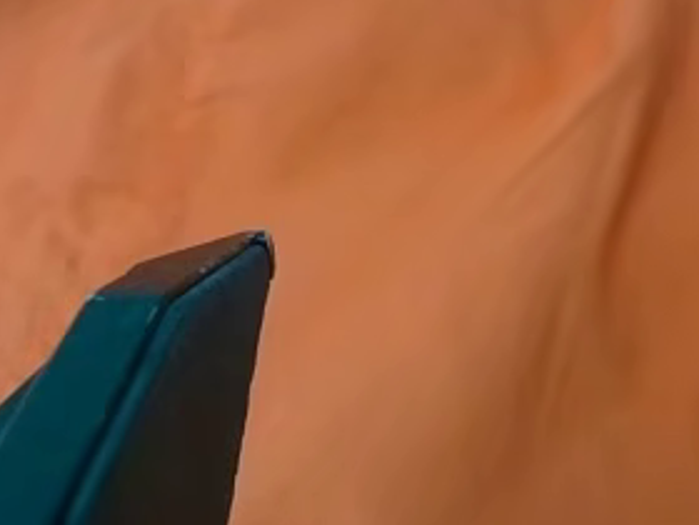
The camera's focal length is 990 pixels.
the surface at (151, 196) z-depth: 20.1 centimetres
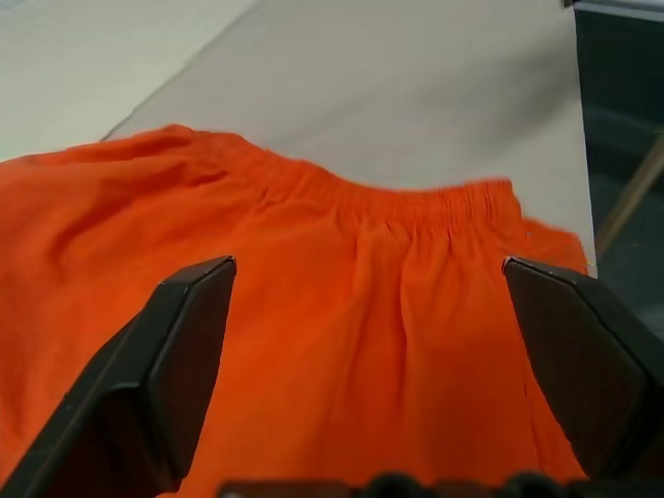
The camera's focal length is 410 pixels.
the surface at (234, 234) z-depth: 24.1 centimetres
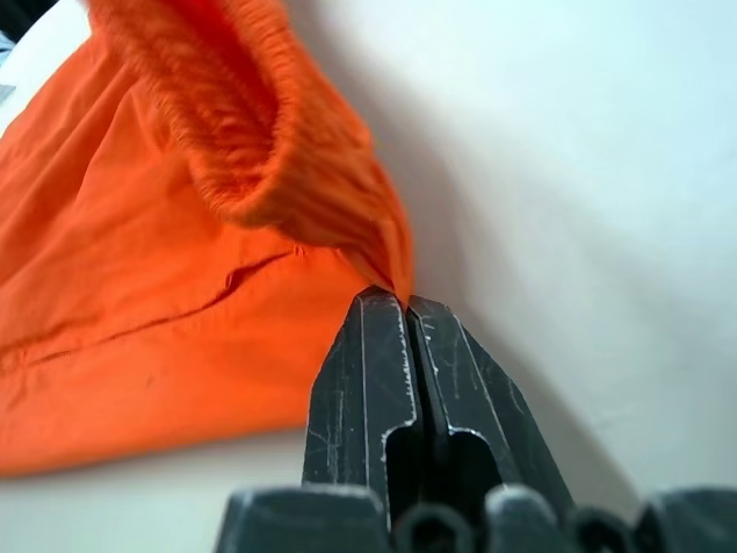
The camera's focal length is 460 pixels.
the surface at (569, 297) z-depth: 9.1 centimetres
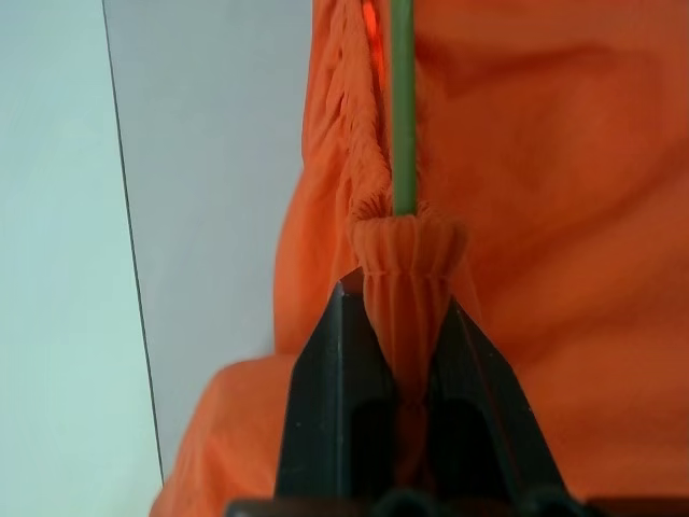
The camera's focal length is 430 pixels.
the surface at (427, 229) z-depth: 6.1 centimetres
